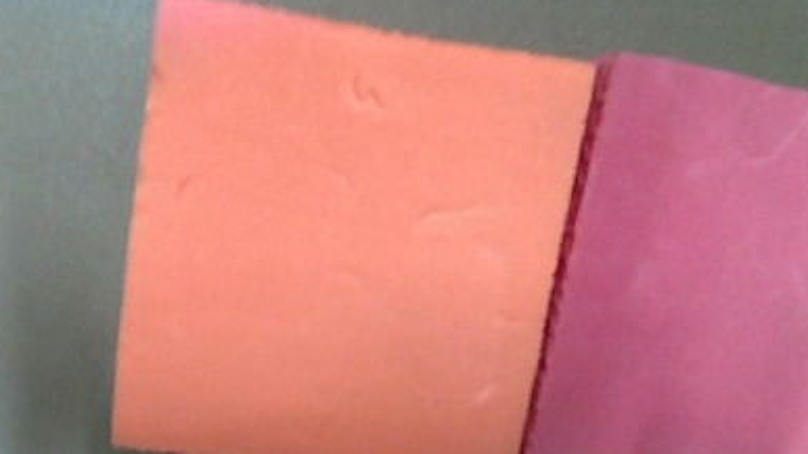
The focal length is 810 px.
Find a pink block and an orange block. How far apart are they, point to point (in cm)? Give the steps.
Pink block: pixel (758, 270), depth ≈ 11.0 cm
Orange block: pixel (354, 195), depth ≈ 10.5 cm
Offset in the image plane ≈ 5.6 cm
Depth offset = 11.0 - 10.5 = 0.5 cm
Straight-line distance = sqrt(offset in the image plane^2 + depth offset^2) = sqrt(5.6^2 + 0.5^2) = 5.6 cm
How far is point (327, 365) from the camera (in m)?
0.110
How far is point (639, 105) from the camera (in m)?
0.105
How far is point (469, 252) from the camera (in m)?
0.107
